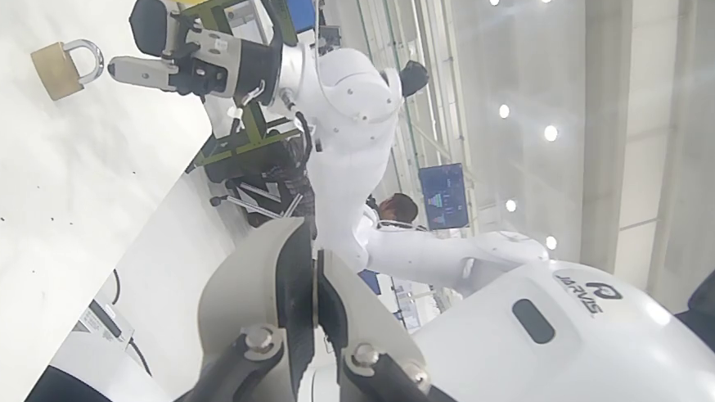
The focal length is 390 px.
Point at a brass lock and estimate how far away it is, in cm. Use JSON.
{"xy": [54, 62], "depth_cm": 35.1}
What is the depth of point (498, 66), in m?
4.628
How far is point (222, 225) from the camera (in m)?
2.414
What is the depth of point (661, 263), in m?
4.064
